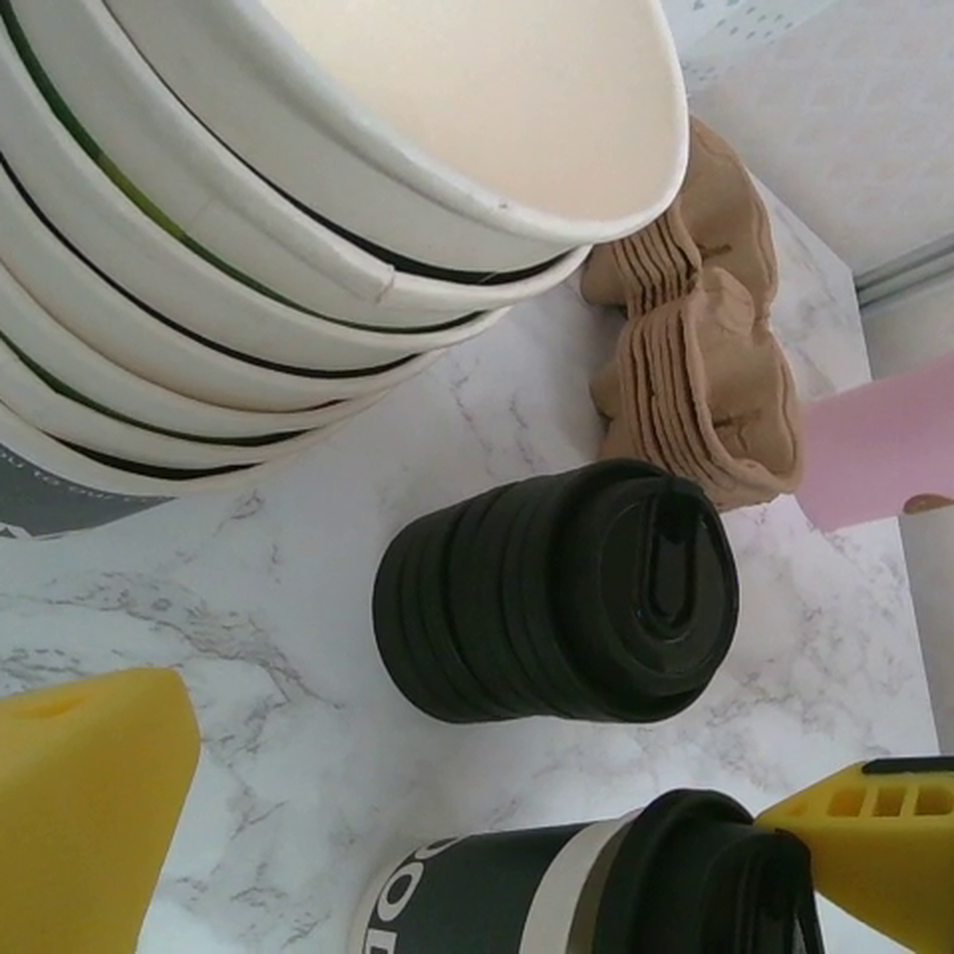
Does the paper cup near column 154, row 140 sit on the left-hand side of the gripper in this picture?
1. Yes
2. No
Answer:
1.
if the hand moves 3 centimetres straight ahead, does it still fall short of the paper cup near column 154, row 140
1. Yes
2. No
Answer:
2.
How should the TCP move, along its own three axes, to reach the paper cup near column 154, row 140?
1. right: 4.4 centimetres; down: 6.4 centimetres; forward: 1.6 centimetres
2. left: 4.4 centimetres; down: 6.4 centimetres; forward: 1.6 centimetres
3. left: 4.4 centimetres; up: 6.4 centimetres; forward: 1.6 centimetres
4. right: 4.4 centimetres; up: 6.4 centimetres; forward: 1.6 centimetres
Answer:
3.
